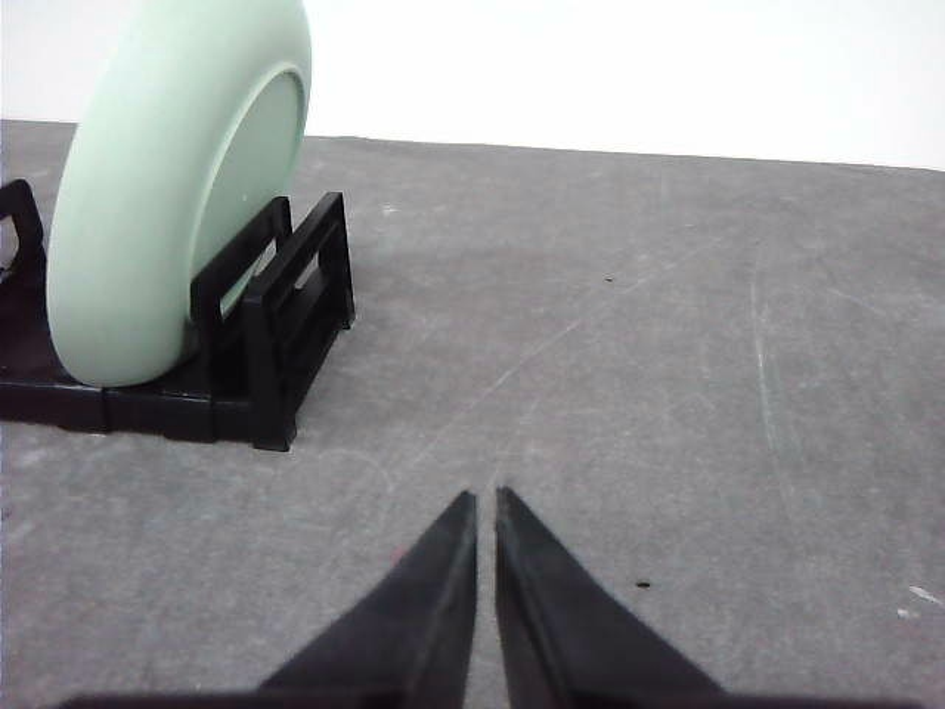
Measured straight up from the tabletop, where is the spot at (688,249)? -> about 0.0 centimetres
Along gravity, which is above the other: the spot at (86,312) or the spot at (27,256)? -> the spot at (86,312)
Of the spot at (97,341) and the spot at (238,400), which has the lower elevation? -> the spot at (238,400)
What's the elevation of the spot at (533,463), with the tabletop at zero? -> about 0.0 centimetres
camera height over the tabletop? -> about 20.5 centimetres
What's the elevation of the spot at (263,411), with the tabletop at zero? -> about 1.8 centimetres
